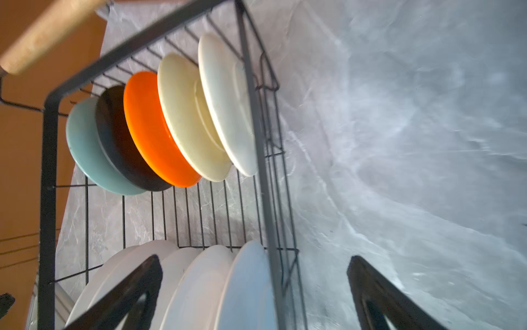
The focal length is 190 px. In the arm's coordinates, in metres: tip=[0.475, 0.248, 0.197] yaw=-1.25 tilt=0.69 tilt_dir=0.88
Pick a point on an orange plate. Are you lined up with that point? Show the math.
Orange plate: pixel (158, 148)
Where the gripper would land if lowered straight down: (306, 211)
Offset right in the image ≈ -0.132 m
Offset up in the image ≈ 0.072 m
Image right, in the arm's axes = (cos(yaw), sin(yaw)) = (cos(-1.25), sin(-1.25)) = (0.315, -0.949)
Image up, in the arm's axes = (-sin(yaw), cos(yaw)) = (0.949, 0.315)
Move = offset right × image right + offset up × image up = -0.132 × (0.315, -0.949) + 0.072 × (0.949, 0.315) = (0.027, 0.148) m
New position = tip + move = (0.475, 0.248) + (0.027, 0.148) = (0.502, 0.396) m
Distance to move = √(0.027² + 0.148²) = 0.150 m
Lined up (within 0.02 m)? 0.150 ≥ 0.02, so no
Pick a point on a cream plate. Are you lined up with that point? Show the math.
Cream plate: pixel (184, 104)
Where the gripper would land if lowered straight down: (306, 211)
Offset right in the image ≈ -0.091 m
Offset up in the image ≈ 0.108 m
Image right, in the arm's axes = (cos(yaw), sin(yaw)) = (cos(-1.25), sin(-1.25)) = (0.315, -0.949)
Image up, in the arm's axes = (-sin(yaw), cos(yaw)) = (0.949, 0.315)
Move = offset right × image right + offset up × image up = -0.091 × (0.315, -0.949) + 0.108 × (0.949, 0.315) = (0.074, 0.120) m
New position = tip + move = (0.475, 0.248) + (0.074, 0.120) = (0.549, 0.368) m
Distance to move = √(0.074² + 0.120²) = 0.141 m
Lined up (within 0.02 m)? 0.141 ≥ 0.02, so no
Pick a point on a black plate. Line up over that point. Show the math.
Black plate: pixel (116, 141)
Where the gripper would land if lowered straight down: (306, 211)
Offset right in the image ≈ -0.194 m
Offset up in the image ≈ 0.083 m
Image right, in the arm's axes = (cos(yaw), sin(yaw)) = (cos(-1.25), sin(-1.25)) = (0.315, -0.949)
Image up, in the arm's axes = (-sin(yaw), cos(yaw)) = (0.949, 0.315)
Move = offset right × image right + offset up × image up = -0.194 × (0.315, -0.949) + 0.083 × (0.949, 0.315) = (0.018, 0.210) m
New position = tip + move = (0.475, 0.248) + (0.018, 0.210) = (0.493, 0.458) m
Distance to move = √(0.018² + 0.210²) = 0.211 m
Lined up to begin with (within 0.02 m)? 0.211 ≥ 0.02, so no
